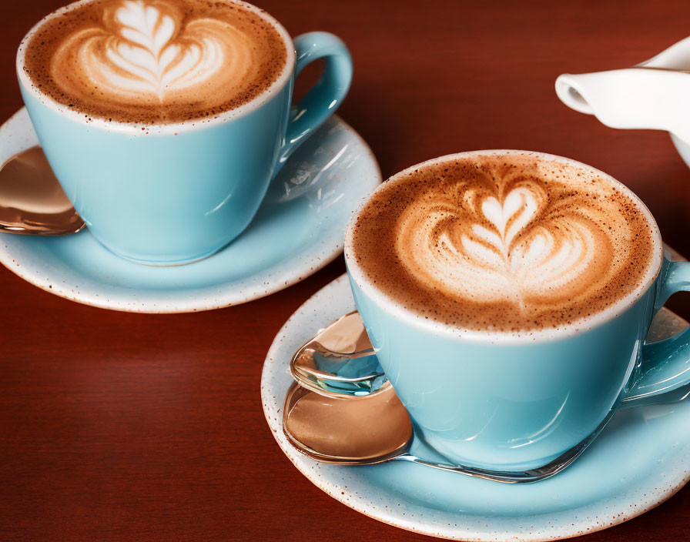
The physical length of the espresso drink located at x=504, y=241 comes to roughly 84 mm.
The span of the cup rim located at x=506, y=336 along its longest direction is 79 mm.
